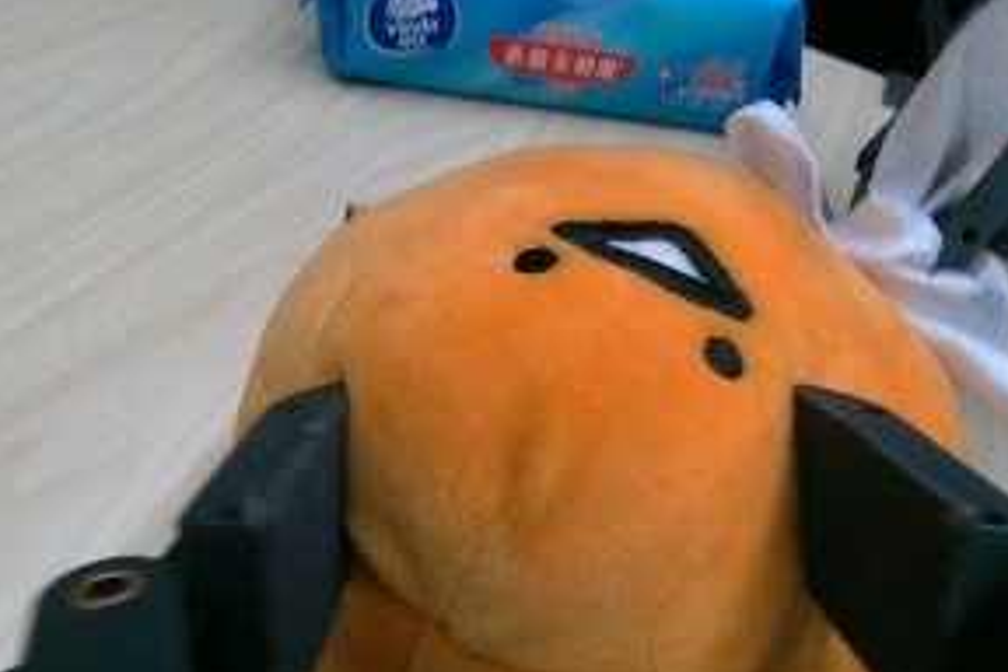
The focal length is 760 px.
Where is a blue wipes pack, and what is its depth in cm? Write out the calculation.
Location: (558, 26)
Endpoints: (323, 49), (803, 49)
Size in the image = 803 - 323 = 480 px
Real size ≈ 19.9 cm
Depth = focal length × real size / size in the image = 760 × 19.9 / 480 = 31.5 cm
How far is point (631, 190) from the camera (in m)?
0.11
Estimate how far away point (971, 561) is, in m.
0.07
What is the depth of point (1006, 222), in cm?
14.8
